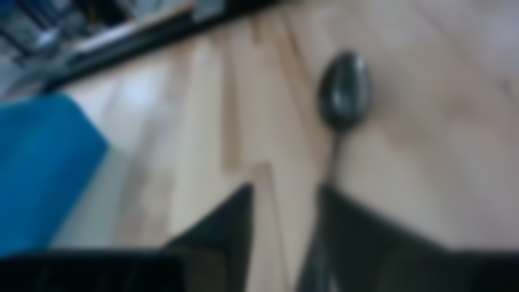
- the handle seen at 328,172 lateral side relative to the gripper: Right
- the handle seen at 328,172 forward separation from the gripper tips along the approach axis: 7.5cm
